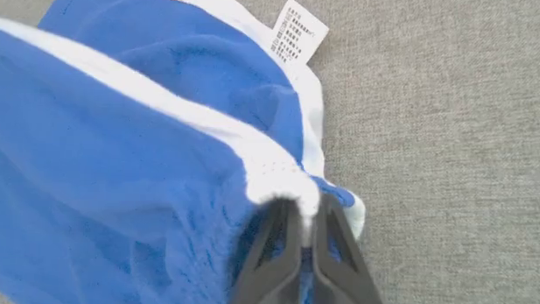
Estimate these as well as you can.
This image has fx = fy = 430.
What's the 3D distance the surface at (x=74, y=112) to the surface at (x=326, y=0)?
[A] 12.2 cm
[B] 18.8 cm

A

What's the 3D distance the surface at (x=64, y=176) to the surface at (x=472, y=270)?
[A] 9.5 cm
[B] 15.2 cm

B

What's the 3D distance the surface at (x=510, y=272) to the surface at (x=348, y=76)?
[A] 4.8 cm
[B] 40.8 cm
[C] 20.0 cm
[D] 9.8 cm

D

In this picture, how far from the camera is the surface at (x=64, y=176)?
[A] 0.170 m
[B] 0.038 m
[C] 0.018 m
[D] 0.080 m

A

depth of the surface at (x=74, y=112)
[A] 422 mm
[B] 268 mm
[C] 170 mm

C

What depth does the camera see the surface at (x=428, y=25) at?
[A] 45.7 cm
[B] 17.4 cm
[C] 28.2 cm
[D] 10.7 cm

B

